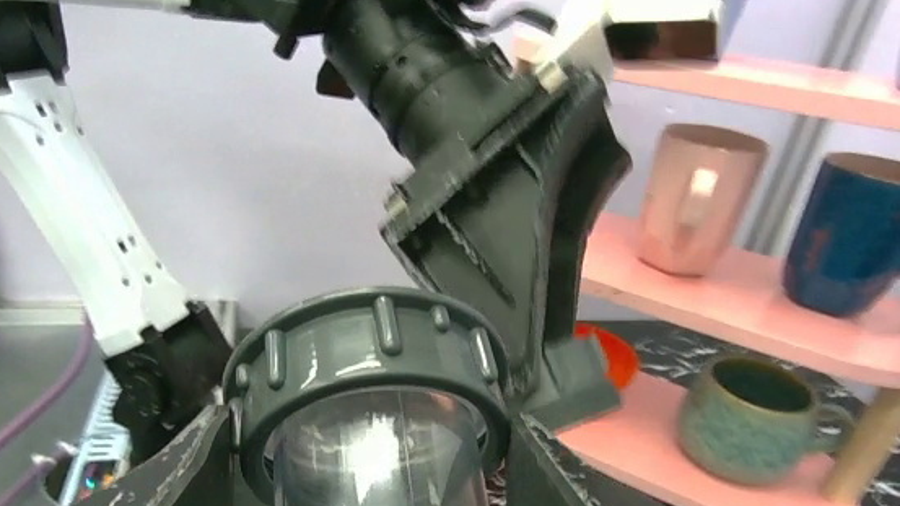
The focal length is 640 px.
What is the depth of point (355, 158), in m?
0.75
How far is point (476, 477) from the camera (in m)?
0.13
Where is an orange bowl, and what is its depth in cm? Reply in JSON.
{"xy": [624, 362], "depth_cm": 63.1}
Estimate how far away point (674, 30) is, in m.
0.24
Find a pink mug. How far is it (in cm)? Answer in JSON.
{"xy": [707, 170], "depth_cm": 46.7}
